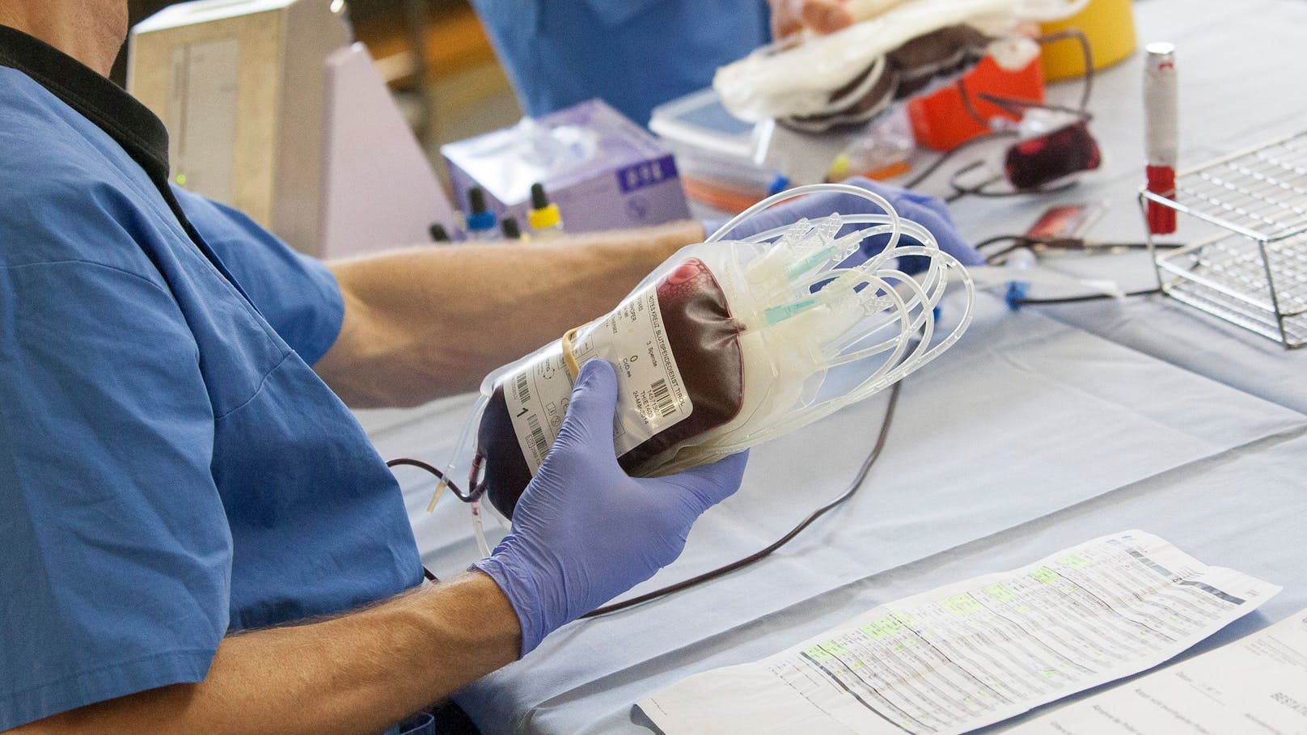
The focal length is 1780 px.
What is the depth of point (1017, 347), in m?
1.214
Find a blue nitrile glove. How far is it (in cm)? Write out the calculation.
Position in the image: (595, 517)
Edges: (522, 652), (736, 454)
Size in the image = sqrt((736 - 522)**2 + (652 - 454)**2) = 292 px
True size ~ 15.7 cm
Depth = focal length * true size / size in the image = 1780 * 15.7 / 292 = 95.7 cm
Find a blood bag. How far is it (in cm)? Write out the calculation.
Position in the image: (728, 345)
Edges: (446, 471), (952, 259)
Size in the image = sqrt((952 - 446)**2 + (471 - 259)**2) = 549 px
True size ~ 29.6 cm
Depth = focal length * true size / size in the image = 1780 * 29.6 / 549 = 96.0 cm
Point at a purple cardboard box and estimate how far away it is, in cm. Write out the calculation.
Position in the image: (571, 171)
Edges: (441, 152), (678, 178)
Size in the image = sqrt((678 - 441)**2 + (178 - 152)**2) = 238 px
True size ~ 20.6 cm
Depth = focal length * true size / size in the image = 1780 * 20.6 / 238 = 154.1 cm
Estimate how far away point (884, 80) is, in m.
1.463
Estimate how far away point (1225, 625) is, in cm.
90.3
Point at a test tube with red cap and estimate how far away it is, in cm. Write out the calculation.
Position in the image: (1161, 133)
Edges: (1160, 42), (1162, 233)
Size in the image = sqrt((1162 - 1160)**2 + (233 - 42)**2) = 191 px
True size ~ 13.2 cm
Depth = focal length * true size / size in the image = 1780 * 13.2 / 191 = 123.0 cm
